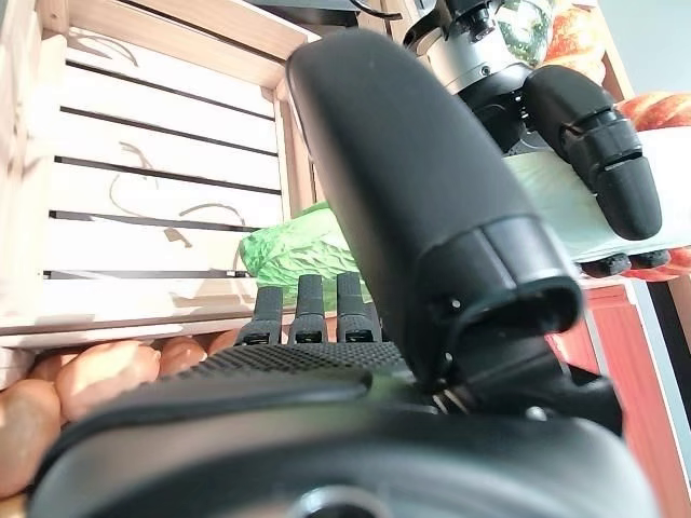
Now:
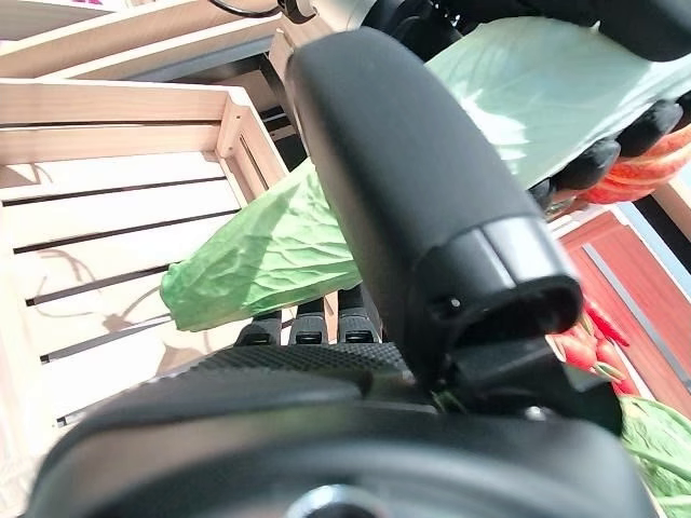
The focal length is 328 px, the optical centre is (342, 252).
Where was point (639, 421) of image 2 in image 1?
hidden
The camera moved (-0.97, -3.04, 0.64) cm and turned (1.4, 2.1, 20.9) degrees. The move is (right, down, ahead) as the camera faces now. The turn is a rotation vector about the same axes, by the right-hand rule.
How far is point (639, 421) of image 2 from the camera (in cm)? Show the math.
In image 1: hidden, so can't triangulate
Depth by eye ≈ 29.8 cm
